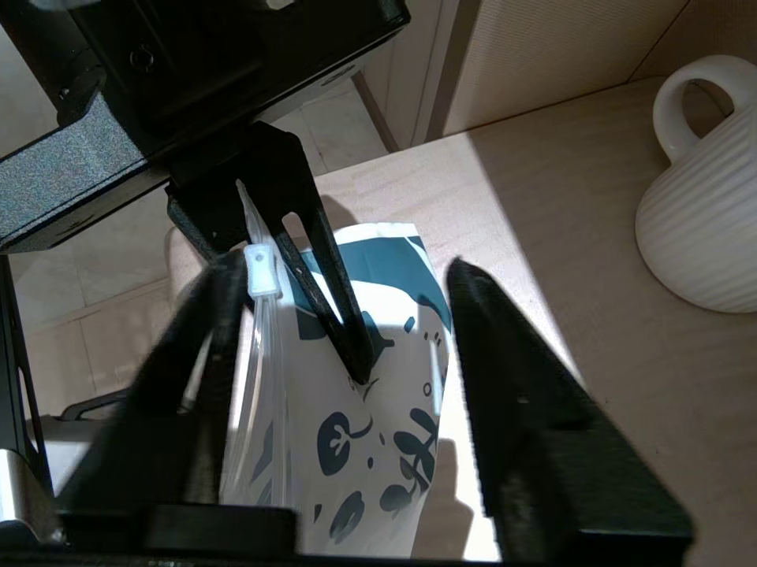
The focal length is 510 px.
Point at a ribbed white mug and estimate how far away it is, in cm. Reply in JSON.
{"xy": [729, 213], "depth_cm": 21.9}
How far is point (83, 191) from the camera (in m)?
0.125
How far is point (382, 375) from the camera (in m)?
0.153
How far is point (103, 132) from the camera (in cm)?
12.3
